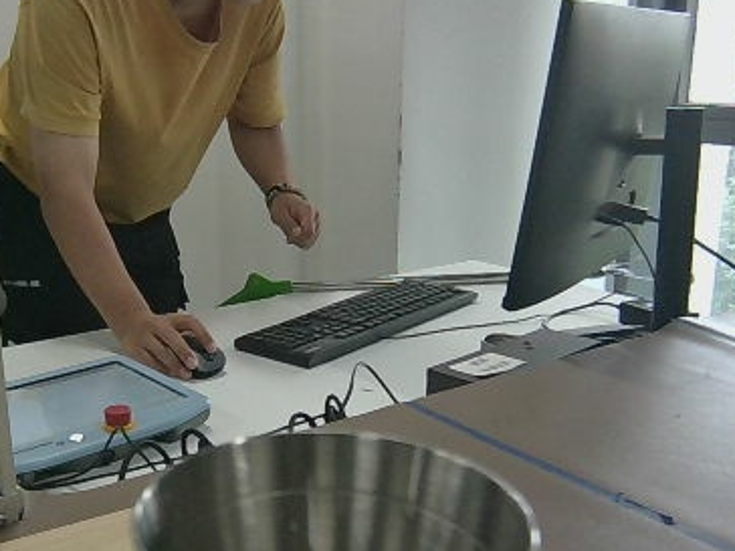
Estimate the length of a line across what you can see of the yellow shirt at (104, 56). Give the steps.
True span ≈ 39.1 cm
Edge pixels: (21, 1), (215, 131)
Span in pixels = √((215 − 21)² + (131 − 1)²) = 234 px
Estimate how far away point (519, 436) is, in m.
0.77
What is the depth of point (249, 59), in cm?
162.0
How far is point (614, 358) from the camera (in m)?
0.95
